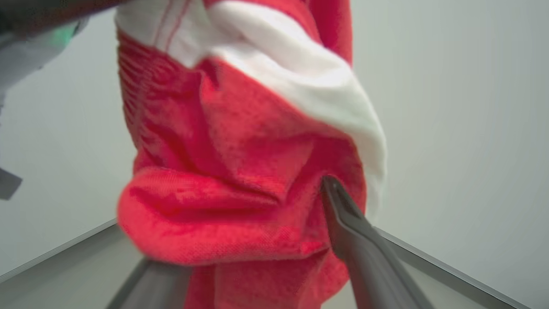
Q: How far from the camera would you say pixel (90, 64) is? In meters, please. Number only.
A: 0.529
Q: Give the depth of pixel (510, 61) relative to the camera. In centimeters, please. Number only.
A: 43.4
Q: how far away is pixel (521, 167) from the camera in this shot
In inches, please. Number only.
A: 18.5
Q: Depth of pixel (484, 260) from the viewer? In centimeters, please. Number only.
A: 54.6
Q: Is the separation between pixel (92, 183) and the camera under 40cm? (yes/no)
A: No.
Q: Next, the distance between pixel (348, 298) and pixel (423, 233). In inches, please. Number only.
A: 9.1
